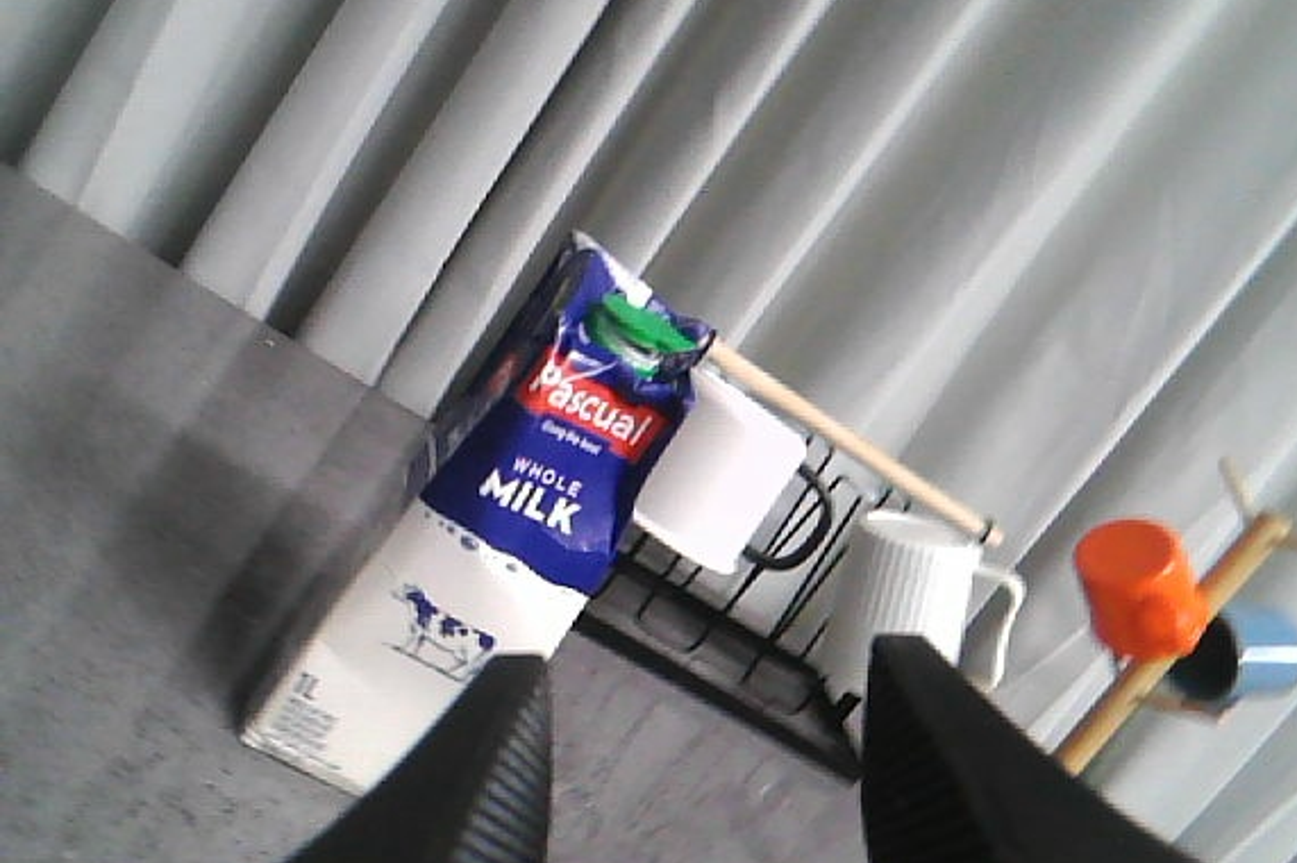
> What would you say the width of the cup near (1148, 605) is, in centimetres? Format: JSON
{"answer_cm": 6.9}
